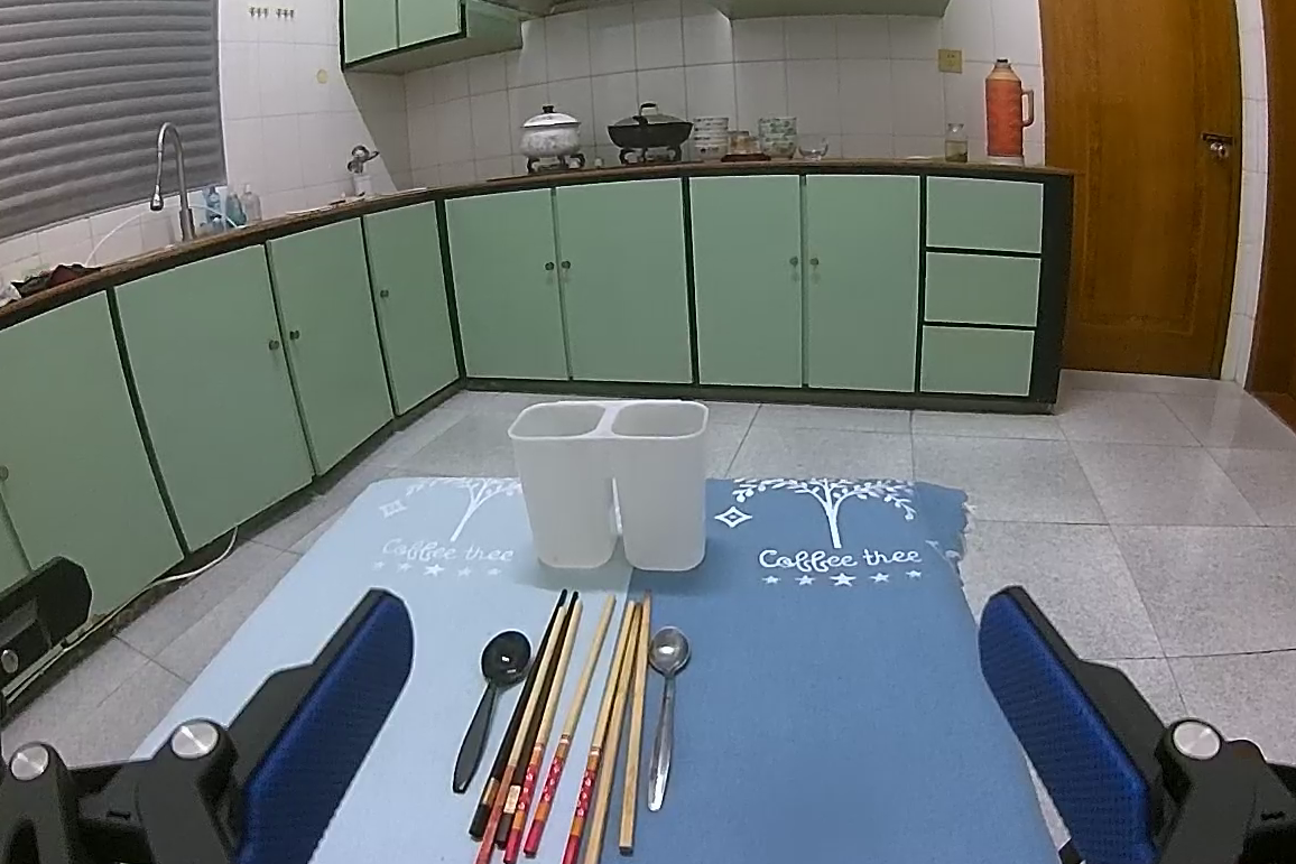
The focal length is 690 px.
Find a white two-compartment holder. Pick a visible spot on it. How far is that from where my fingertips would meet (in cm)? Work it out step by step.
Where the fingertips would meet: pixel (701, 596), depth ≈ 12.9 cm
White two-compartment holder: pixel (585, 458), depth ≈ 51.3 cm
Forward = object depth − fingertip depth = 51.3 − 12.9 = 38.4 cm
Right of the fingertips ≈ -8.4 cm
Down from the fingertips ≈ 0.3 cm
Distance = √(forward² + right² + down²) = √(38.4² + (-8.4)² + 0.3²) = 39.3 cm
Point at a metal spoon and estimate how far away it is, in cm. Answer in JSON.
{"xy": [667, 651], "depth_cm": 44.3}
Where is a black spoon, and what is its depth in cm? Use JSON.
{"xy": [505, 656], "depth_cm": 43.3}
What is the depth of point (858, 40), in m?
2.223
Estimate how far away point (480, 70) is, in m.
2.613
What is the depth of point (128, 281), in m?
1.140
